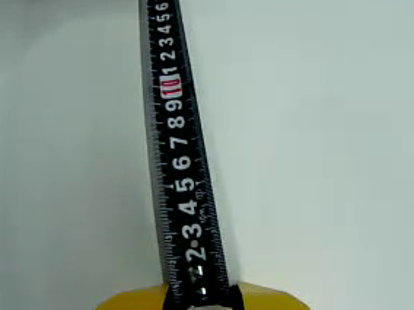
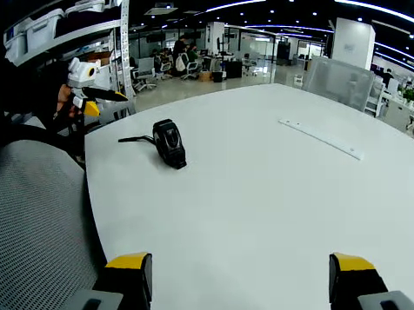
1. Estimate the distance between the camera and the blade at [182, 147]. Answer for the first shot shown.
137 millimetres.
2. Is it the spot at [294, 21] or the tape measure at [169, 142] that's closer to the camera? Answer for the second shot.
The tape measure at [169, 142].
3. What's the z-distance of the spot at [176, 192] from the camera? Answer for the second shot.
331 millimetres.
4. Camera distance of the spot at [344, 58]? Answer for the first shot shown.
171 millimetres.
